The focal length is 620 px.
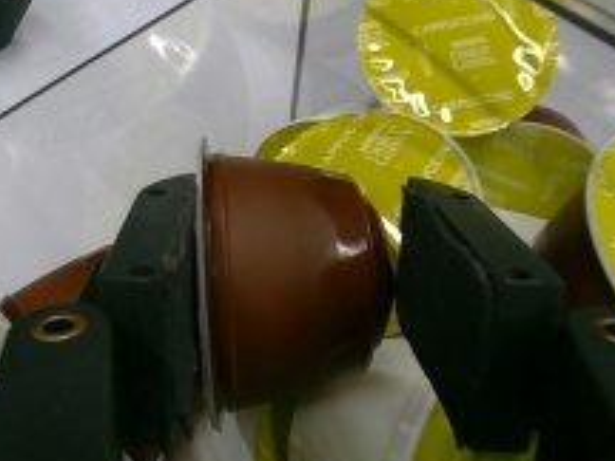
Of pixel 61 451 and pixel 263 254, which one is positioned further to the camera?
pixel 263 254

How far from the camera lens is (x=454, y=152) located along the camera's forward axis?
13.7 cm

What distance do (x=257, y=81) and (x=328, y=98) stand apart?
0.067 m

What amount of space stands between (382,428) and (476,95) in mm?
93

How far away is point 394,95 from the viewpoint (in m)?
0.164

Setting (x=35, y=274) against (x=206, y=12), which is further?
(x=206, y=12)

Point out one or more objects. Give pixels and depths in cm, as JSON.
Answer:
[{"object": "brown capsule", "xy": [288, 280], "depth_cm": 9.2}, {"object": "box", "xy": [75, 92], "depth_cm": 23.7}]

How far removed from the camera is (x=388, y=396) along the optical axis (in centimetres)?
10.9

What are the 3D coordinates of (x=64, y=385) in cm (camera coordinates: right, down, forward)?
(-2.4, 1.5, 5.9)

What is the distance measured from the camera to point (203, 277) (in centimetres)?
8.9

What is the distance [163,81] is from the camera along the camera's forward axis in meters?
0.245

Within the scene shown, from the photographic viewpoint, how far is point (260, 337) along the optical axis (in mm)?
90

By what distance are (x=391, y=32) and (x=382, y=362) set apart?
9.8 cm

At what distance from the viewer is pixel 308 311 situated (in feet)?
0.303

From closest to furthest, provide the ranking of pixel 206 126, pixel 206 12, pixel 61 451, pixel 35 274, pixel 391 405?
pixel 61 451, pixel 391 405, pixel 35 274, pixel 206 126, pixel 206 12

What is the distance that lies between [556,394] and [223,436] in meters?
0.075

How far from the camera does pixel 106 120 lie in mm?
232

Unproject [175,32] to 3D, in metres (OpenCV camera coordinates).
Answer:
(-0.057, -0.085, 0.259)
